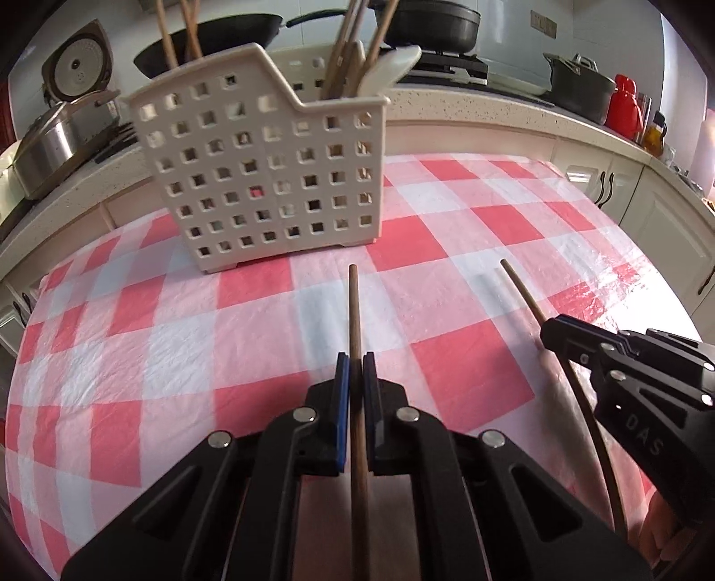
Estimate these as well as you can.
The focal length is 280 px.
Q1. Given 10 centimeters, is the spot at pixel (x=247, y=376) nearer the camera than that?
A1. no

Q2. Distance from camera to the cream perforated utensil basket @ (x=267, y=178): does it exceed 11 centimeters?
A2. yes

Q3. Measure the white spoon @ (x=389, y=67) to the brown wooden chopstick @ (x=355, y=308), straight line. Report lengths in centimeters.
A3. The segment joining the white spoon @ (x=389, y=67) and the brown wooden chopstick @ (x=355, y=308) has a length of 14.8 centimeters.

